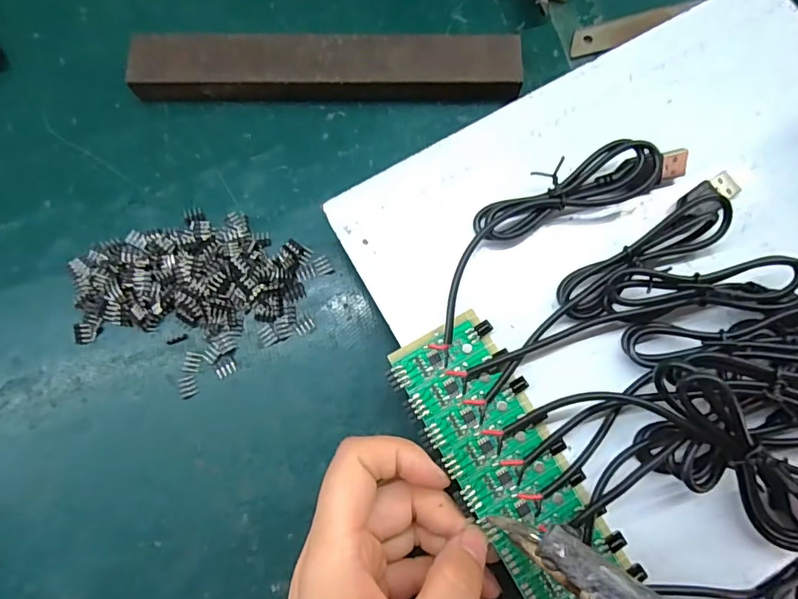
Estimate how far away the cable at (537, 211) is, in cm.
20.9
